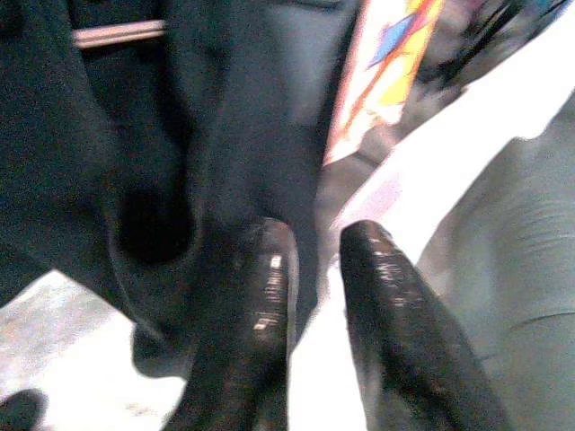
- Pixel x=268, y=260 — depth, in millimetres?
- Depth: 73 millimetres.
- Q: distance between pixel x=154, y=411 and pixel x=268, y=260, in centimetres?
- Close to 73.8 centimetres.
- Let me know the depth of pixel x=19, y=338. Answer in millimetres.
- Depth: 672 millimetres.
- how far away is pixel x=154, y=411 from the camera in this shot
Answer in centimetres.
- The camera is 67.0 centimetres from pixel x=154, y=411.
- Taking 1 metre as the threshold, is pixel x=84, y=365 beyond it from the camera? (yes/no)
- No.
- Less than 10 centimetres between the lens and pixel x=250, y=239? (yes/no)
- Yes.
